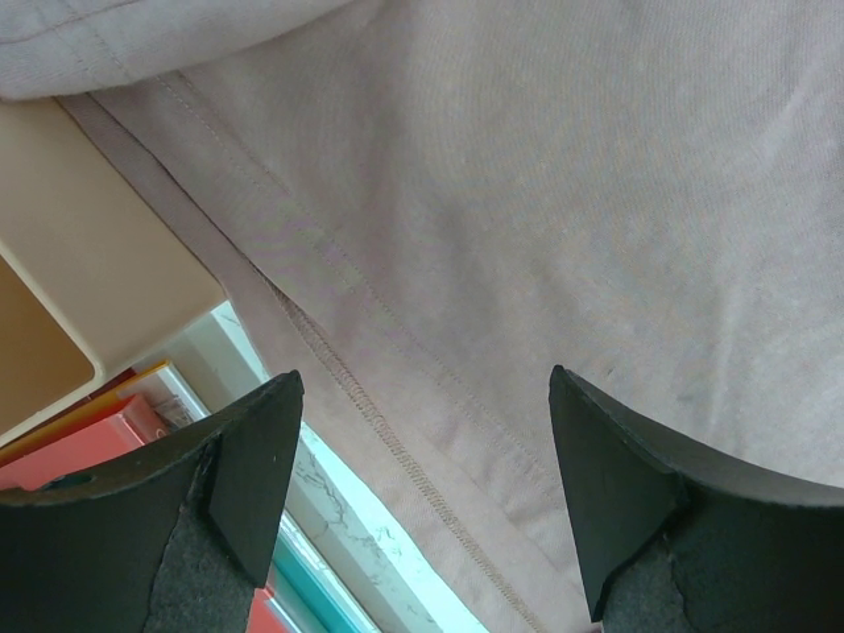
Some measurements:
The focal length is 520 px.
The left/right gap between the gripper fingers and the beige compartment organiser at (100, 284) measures 8 cm left.
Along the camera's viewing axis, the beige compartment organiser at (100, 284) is 12 cm out.
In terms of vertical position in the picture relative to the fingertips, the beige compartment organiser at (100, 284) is further up.
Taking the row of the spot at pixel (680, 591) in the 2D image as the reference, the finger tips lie above it.
